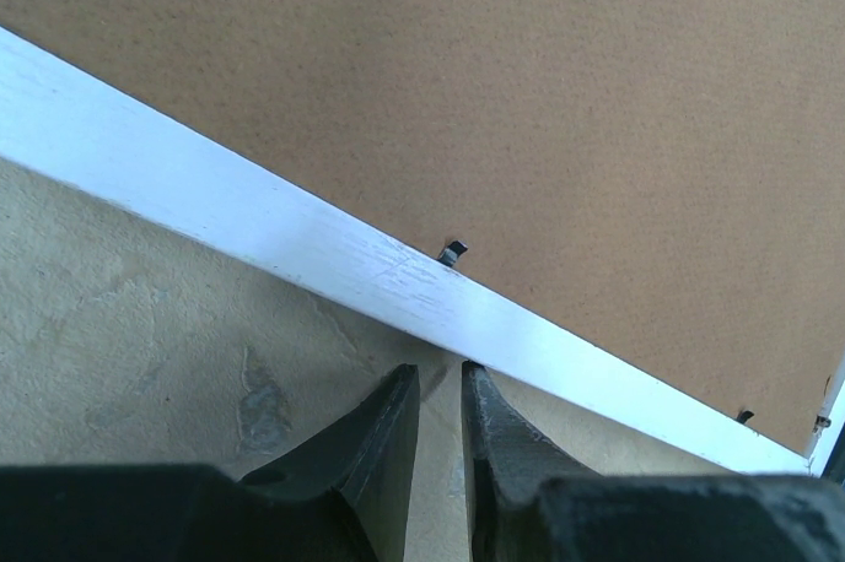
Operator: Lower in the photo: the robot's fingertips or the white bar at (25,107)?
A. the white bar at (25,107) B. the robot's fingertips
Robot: B
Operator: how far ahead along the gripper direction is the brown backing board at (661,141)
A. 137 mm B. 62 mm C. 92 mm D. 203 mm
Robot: B
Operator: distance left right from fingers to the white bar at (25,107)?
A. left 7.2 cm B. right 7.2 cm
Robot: A
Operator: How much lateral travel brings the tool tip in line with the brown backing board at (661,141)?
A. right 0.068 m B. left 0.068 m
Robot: A
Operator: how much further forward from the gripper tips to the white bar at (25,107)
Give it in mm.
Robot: 5 mm
